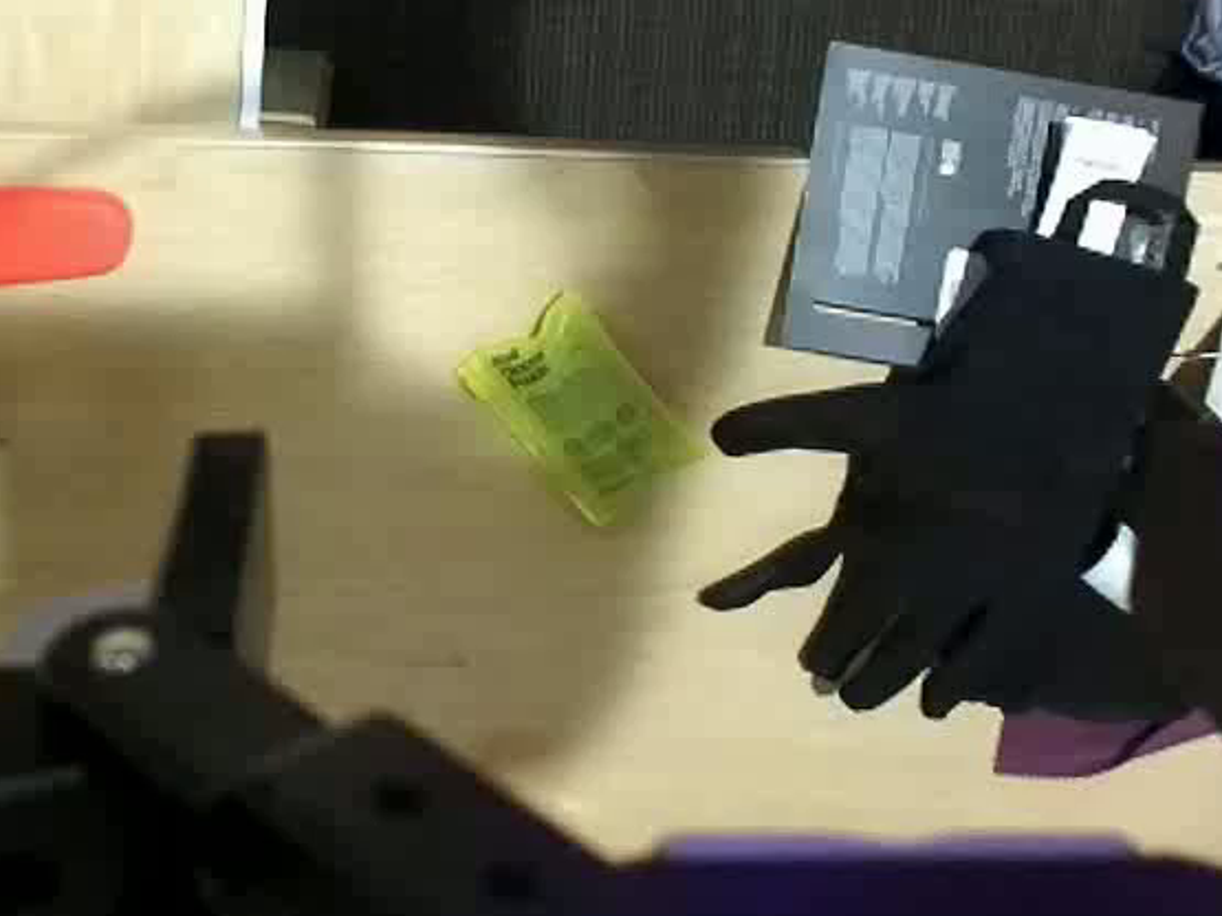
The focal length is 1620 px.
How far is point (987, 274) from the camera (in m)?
0.652
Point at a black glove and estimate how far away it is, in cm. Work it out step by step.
Location: (987, 439)
Endpoints: (938, 716), (951, 320)
Size in the image = √((951 − 938)² + (716 − 320)²) = 396 px
True size ≈ 16.9 cm
Distance from the camera = focal length × true size / size in the image = 1620 × 16.9 / 396 = 69.1 cm
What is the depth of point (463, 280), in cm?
67.6
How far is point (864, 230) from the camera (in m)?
0.662
